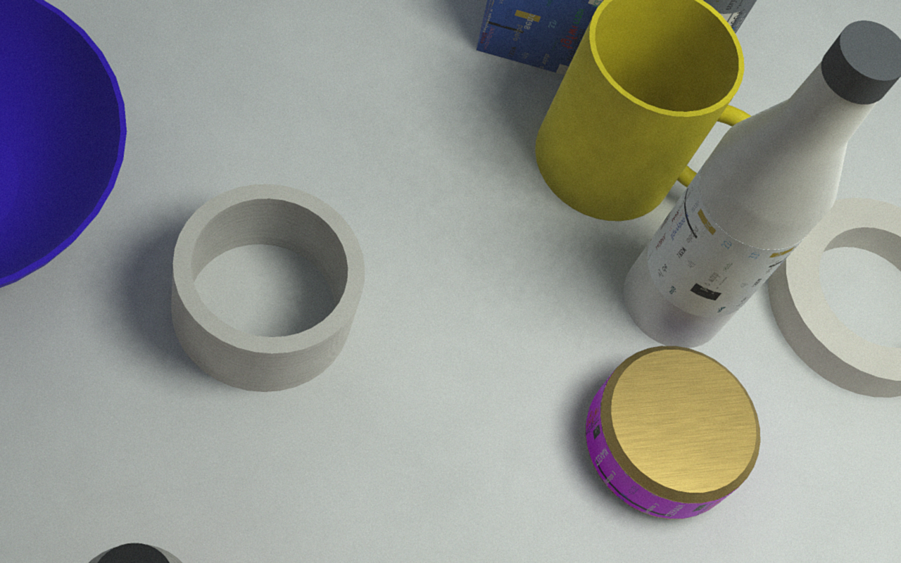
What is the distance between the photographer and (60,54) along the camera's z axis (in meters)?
0.681

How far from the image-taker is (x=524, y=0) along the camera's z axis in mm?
740

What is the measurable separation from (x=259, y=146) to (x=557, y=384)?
0.209 meters

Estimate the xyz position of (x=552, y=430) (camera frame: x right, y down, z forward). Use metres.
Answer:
(0.053, 0.077, 0.684)

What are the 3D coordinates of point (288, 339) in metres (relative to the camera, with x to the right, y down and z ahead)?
(-0.077, 0.028, 0.624)

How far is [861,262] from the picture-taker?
30.46 inches

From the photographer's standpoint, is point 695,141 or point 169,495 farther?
point 695,141

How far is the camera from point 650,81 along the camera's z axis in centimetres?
75.9

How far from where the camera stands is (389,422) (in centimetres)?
66.7

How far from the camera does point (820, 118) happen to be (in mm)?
557

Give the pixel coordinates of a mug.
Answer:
(625, 135)

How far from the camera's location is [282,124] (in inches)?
28.94

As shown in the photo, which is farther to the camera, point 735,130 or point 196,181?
point 196,181

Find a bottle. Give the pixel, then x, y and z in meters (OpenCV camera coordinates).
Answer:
(759,194), at (0.140, -0.039, 0.594)

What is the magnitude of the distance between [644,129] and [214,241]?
22.7 centimetres

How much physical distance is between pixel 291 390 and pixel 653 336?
0.200m

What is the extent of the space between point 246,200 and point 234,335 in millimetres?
74

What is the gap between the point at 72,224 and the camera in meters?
0.646

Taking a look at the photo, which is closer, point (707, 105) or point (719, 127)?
point (707, 105)
